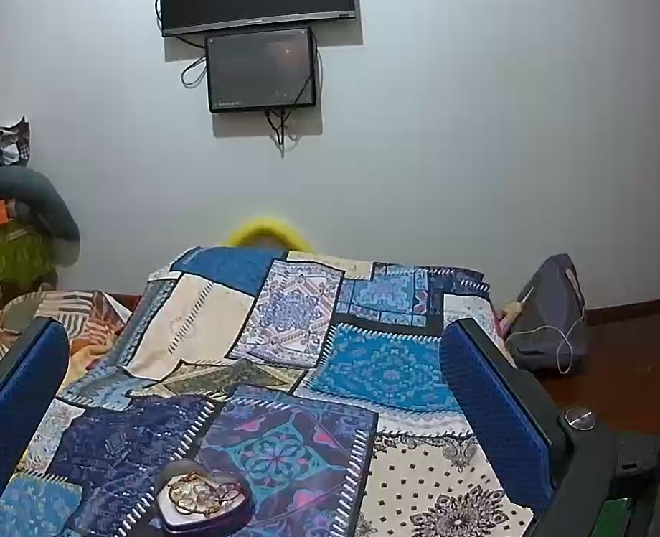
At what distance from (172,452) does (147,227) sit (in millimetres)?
1411

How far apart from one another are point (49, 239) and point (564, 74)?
2.26 m

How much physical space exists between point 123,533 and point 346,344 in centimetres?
54.5

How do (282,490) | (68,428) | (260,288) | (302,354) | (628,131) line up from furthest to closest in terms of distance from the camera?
(628,131) → (260,288) → (302,354) → (68,428) → (282,490)

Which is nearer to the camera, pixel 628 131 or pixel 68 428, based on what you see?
pixel 68 428

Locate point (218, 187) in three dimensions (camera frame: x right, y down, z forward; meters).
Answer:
(-0.425, -0.309, 1.635)

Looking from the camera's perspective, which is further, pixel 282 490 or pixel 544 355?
pixel 544 355

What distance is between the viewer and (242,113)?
153.4cm

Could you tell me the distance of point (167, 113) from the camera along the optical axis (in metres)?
1.54

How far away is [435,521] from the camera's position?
39.3 cm

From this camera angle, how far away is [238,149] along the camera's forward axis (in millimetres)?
1582

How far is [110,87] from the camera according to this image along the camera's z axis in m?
1.50

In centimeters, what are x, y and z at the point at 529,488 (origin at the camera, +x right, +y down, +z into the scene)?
(4.5, 4.9, 8.2)

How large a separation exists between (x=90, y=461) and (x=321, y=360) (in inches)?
17.36

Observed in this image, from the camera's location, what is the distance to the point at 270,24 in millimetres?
1365

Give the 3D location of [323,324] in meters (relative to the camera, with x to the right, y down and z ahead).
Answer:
(-0.012, 0.111, 0.870)

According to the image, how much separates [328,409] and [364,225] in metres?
1.16

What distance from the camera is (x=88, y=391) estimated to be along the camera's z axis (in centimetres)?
58.9

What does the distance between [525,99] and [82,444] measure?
167.6 cm

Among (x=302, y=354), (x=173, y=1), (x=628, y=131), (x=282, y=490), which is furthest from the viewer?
(x=628, y=131)

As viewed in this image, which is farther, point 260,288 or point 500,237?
point 500,237

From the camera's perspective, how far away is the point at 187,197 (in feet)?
5.42

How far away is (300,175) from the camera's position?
160.8cm
